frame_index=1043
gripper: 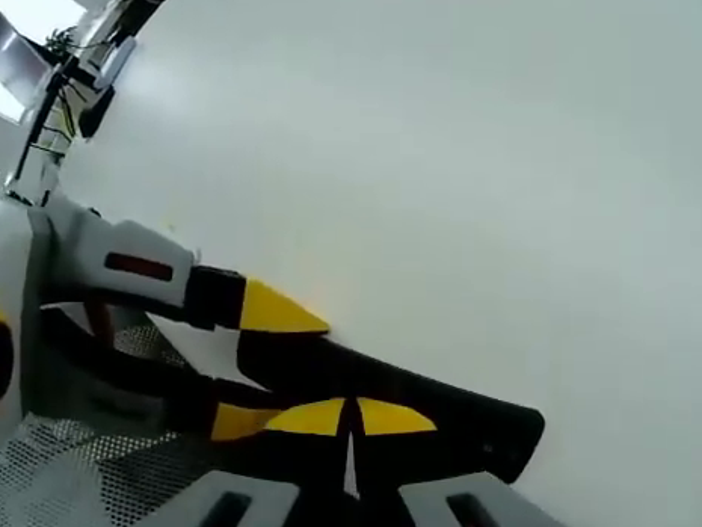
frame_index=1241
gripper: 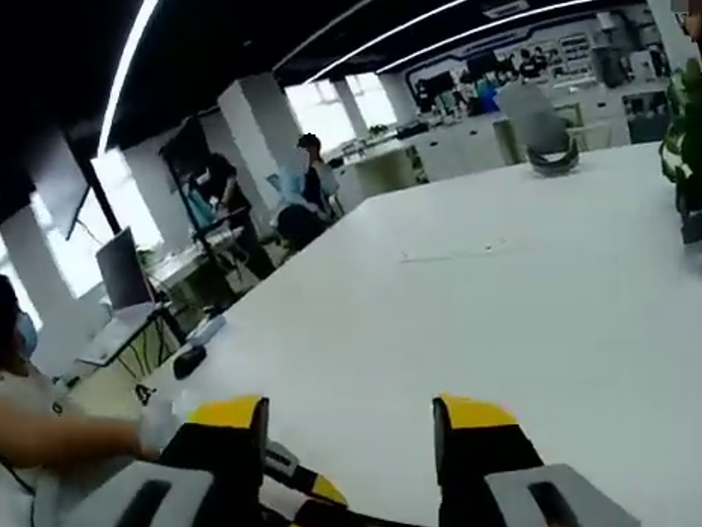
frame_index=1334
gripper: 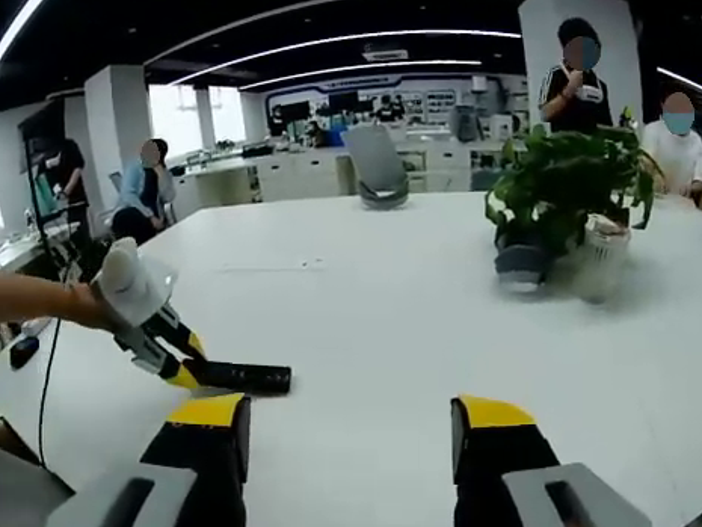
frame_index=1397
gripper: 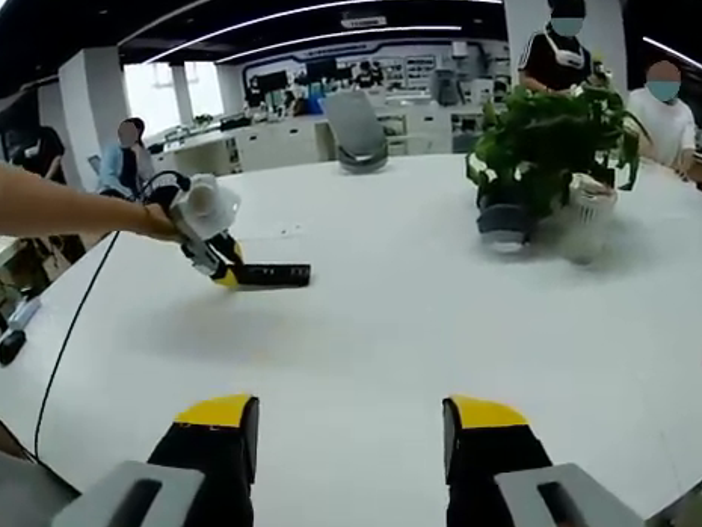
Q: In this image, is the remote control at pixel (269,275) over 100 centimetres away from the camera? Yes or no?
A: No.
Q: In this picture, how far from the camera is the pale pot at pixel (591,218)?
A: Roughly 39.1 centimetres from the viewpoint.
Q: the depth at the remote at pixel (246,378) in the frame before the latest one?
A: It's about 36.1 centimetres away.
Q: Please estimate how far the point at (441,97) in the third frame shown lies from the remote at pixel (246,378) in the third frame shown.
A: I get 506.7 centimetres.
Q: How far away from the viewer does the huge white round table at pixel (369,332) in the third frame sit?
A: It's roughly 46.0 centimetres from the lens.
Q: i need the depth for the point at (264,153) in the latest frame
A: Its depth is about 261.0 centimetres.
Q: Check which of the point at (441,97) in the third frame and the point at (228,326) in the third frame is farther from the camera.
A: The point at (441,97) in the third frame, by depth.
